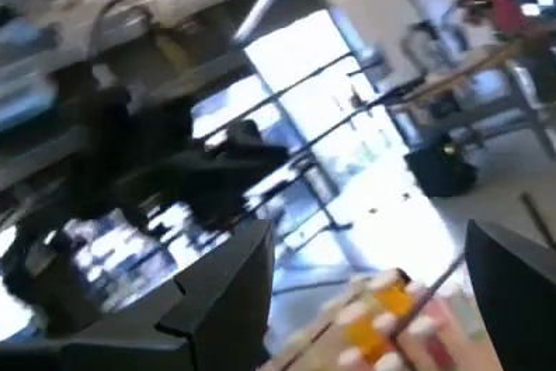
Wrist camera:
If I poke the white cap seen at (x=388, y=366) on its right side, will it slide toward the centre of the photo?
Yes
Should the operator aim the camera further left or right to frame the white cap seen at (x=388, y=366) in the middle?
Right
